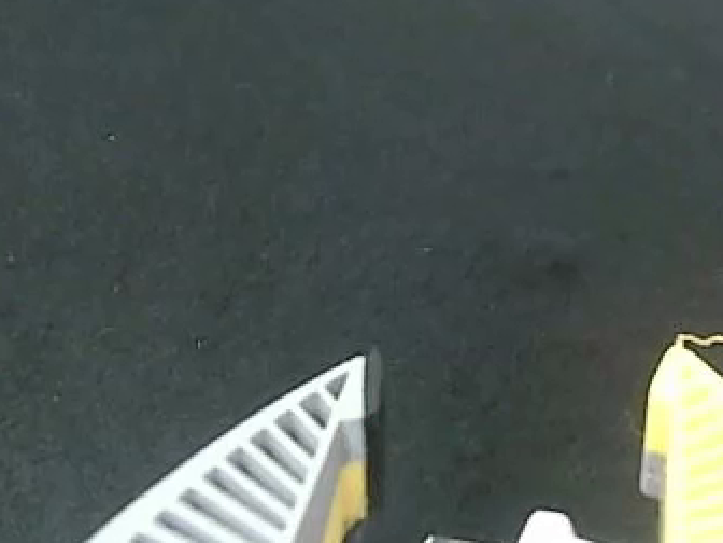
Check whether the point at (78, 270) lies at a greater depth than the point at (325, 91).
Answer: no
Give the depth of the point at (181, 65) relative to the camera. Use centimeters. Digits only.
Answer: 33
Could you figure out which of the point at (261, 399) and the point at (672, 182) is farther away?
Answer: point at (672, 182)
what is distance of the point at (50, 328) to the camera
Use centimeters. Digits only.
Answer: 27
Where along the depth axis is the point at (57, 227), counting from the camera, in centimeters? Digits only.
Answer: 29
Distance between the point at (78, 270) and the point at (181, 65) please
Use centimeters. Digits only.
Answer: 9
